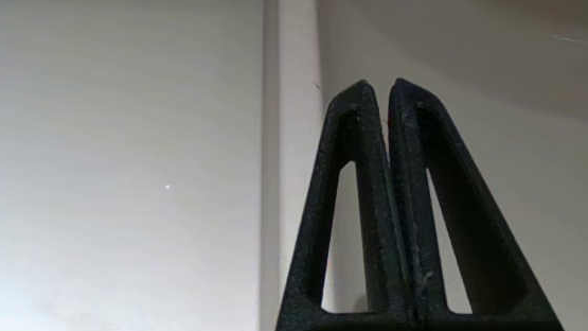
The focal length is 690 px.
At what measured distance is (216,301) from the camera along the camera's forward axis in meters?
0.265

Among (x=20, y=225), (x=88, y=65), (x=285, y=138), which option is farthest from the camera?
(x=88, y=65)

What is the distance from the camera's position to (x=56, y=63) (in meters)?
0.338

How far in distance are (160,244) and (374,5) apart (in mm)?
195

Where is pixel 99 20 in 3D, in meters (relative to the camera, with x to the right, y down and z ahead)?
(-0.101, -0.075, 0.358)

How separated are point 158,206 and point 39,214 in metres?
0.048

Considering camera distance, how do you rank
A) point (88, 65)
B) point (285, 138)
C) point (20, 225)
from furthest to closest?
1. point (88, 65)
2. point (20, 225)
3. point (285, 138)

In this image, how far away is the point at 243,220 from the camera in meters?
0.288

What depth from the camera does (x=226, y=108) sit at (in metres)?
0.325

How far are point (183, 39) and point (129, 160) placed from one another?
8.0 cm

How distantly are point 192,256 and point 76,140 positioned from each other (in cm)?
8.2

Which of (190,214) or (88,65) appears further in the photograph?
(88,65)

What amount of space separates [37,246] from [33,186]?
0.101 feet

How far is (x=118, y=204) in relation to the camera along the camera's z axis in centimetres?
29.1

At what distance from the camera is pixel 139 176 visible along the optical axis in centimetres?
30.0

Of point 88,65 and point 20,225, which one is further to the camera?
point 88,65

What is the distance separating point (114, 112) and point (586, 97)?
28.8 centimetres

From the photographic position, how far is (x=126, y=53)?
0.344 m

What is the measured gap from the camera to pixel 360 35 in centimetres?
36.6

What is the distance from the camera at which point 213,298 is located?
26.6cm

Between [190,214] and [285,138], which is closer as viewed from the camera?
[285,138]

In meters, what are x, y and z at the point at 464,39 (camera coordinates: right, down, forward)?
(0.108, -0.079, 0.427)

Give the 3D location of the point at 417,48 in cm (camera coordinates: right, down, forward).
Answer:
(7.3, -6.9, 40.0)
